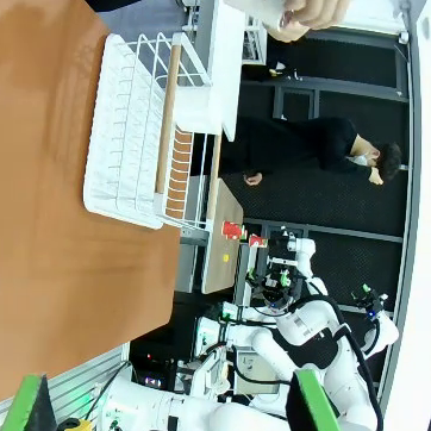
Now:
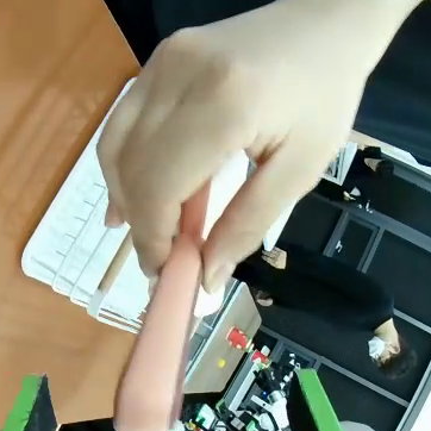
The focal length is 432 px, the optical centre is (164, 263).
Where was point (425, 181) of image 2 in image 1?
[341, 34]
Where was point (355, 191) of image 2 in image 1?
[279, 65]
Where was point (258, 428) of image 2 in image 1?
[290, 279]
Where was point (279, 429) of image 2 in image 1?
[308, 277]
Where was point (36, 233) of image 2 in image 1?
[86, 176]
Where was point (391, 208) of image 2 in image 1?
[318, 70]
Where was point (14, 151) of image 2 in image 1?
[56, 119]
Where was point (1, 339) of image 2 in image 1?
[86, 271]
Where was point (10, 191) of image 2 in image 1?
[61, 149]
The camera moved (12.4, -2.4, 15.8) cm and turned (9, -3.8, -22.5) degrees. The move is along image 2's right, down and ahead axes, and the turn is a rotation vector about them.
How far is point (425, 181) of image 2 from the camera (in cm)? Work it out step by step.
Same point in image 1: (341, 34)
Lens distortion: too large to triangulate
Estimated depth ≈ 426.8 cm
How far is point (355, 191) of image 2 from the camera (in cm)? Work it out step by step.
Same point in image 1: (279, 65)
Lens distortion: too large to triangulate
Estimated depth ≈ 460.0 cm
